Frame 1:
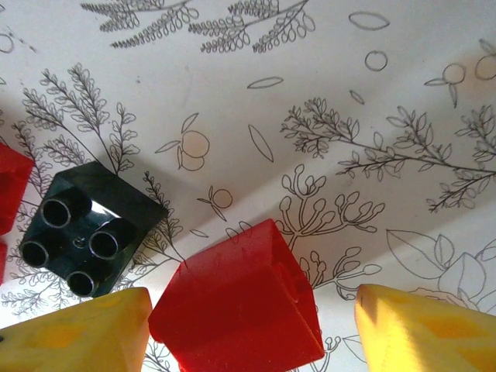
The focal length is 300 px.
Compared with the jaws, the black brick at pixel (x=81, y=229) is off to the left.
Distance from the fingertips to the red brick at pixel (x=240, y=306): 1.5 centimeters.
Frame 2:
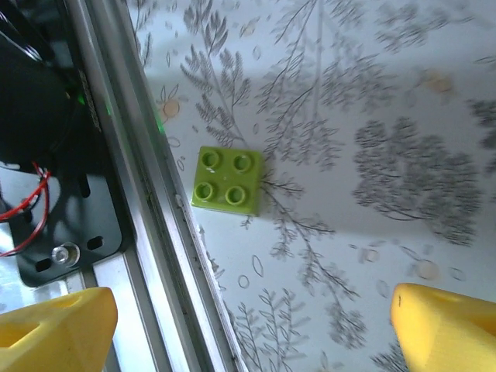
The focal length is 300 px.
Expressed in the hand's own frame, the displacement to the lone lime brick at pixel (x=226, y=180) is 1.2 centimeters left, 0.9 centimeters up and 7.0 centimeters forward.
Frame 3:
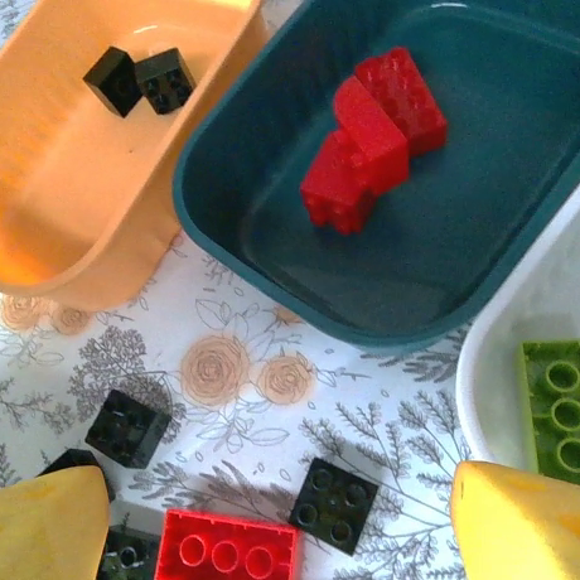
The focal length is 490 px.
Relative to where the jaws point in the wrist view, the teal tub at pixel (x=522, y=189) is 1.6 centimeters up.
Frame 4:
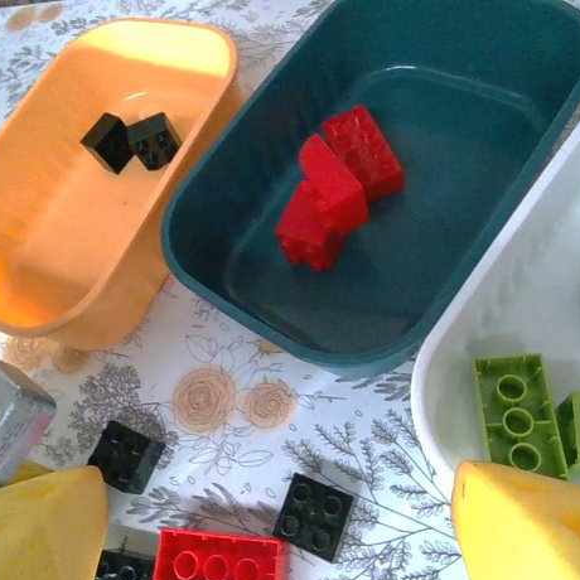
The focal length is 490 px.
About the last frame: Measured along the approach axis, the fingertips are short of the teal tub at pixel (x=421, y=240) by 21.8 centimeters.
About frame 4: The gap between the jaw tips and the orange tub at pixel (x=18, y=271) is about 35.3 centimeters.
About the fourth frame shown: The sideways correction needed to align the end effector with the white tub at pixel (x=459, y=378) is 9.7 centimeters right.
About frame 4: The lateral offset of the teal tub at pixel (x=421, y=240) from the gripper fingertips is 9.1 centimeters right.
